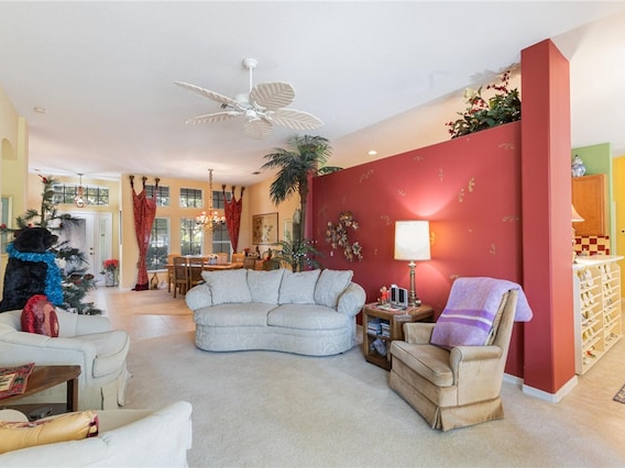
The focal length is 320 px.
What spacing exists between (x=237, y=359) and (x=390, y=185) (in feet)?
9.00

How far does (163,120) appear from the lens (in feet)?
14.0

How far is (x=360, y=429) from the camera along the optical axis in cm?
212

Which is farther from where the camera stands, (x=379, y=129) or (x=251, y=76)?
(x=379, y=129)

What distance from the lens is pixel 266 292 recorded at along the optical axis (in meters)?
4.18

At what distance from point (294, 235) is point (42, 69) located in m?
4.13

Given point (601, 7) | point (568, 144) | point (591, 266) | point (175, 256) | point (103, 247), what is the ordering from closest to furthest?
1. point (601, 7)
2. point (568, 144)
3. point (591, 266)
4. point (175, 256)
5. point (103, 247)

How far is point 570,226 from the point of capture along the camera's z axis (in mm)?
2659

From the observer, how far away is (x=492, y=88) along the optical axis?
128 inches

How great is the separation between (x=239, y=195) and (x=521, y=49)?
8.21 metres

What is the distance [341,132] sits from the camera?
470 centimetres

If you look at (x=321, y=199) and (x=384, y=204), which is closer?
(x=384, y=204)

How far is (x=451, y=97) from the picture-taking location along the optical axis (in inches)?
138

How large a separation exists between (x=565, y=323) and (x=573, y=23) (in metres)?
2.35

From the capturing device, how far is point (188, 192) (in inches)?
357

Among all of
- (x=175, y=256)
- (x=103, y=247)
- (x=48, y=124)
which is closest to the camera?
(x=48, y=124)

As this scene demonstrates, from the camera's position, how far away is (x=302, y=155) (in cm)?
482

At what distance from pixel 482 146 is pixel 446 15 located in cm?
125

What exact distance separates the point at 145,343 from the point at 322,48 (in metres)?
3.91

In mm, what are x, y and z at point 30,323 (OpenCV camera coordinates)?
(-1998, 636, 2343)

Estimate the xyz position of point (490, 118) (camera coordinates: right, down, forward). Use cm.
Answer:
(174, -113, 299)

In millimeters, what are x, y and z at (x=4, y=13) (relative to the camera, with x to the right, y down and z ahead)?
(-2124, -1530, 2294)

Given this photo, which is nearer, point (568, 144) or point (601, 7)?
point (601, 7)
